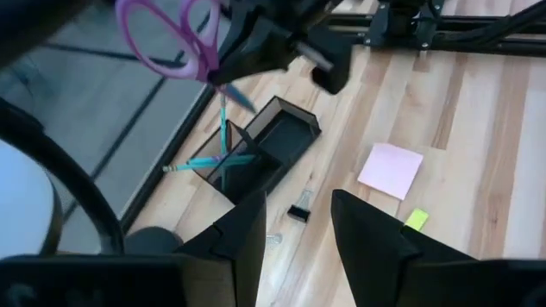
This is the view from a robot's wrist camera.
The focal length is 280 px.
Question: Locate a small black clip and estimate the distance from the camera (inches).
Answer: (298, 212), 18 in

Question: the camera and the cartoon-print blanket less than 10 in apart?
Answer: I can't see the cartoon-print blanket here.

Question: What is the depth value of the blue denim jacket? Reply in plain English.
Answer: There isn't a blue denim jacket in this view.

